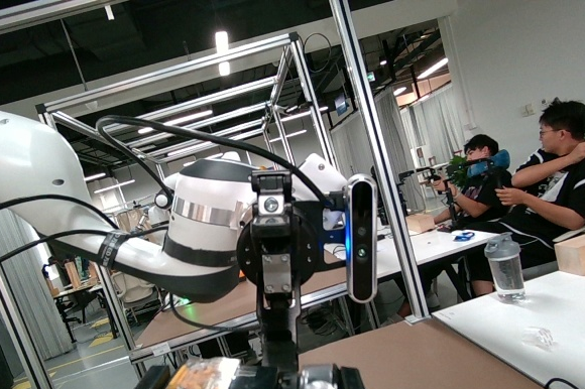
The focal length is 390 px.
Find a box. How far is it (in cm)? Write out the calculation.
Location: (579, 254)
Opposite edges: (578, 236), (578, 274)
Apparent size = 274 - 236 = 38 px
Real size: about 12.4 cm
Distance from the camera = focal length * real size / apparent size = 390 * 12.4 / 38 = 127.3 cm
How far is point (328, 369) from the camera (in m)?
0.14
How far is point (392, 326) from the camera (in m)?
1.25
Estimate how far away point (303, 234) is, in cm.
32.3
